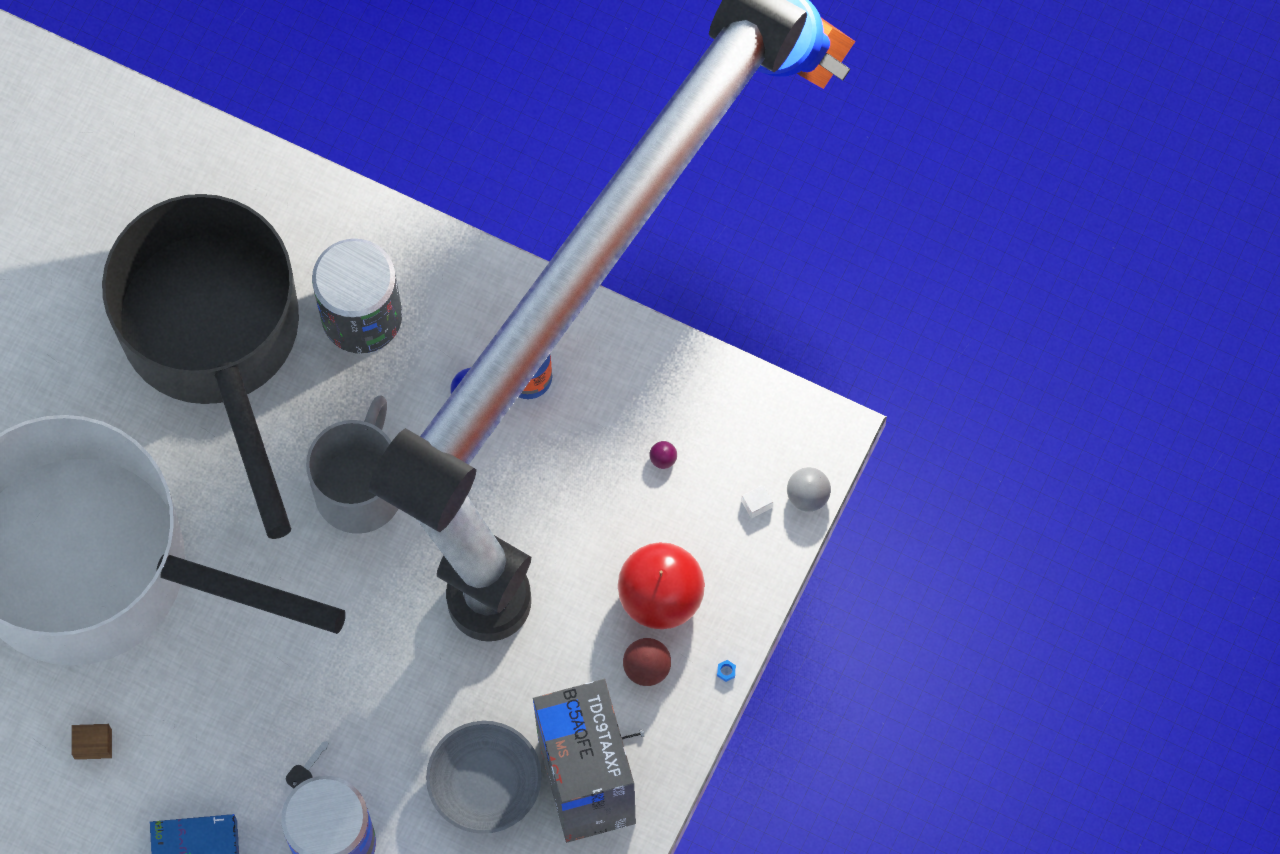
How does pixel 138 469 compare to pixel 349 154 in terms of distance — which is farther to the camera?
pixel 349 154

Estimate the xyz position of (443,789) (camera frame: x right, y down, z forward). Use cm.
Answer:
(-17.2, 31.8, 363.9)

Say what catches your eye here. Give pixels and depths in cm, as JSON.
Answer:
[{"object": "block", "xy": [91, 741], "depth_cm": 364.2}, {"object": "key", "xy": [303, 771], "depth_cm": 365.3}]

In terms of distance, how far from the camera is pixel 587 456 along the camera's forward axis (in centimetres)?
374.2

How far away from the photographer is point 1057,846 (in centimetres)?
447.2

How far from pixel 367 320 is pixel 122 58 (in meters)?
1.172

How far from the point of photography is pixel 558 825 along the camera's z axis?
364.0 cm

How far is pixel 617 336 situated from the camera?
377.7cm

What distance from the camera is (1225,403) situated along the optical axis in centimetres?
462.1

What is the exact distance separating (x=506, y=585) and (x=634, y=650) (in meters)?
0.154

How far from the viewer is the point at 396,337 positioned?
3.778 metres

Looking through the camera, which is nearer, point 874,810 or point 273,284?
point 273,284

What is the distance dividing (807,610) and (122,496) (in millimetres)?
1057

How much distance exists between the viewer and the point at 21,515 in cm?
372.5

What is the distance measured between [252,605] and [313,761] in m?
0.169

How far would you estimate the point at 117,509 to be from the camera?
12.225ft

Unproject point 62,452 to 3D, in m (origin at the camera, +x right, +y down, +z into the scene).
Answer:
(-0.518, 0.023, 3.721)
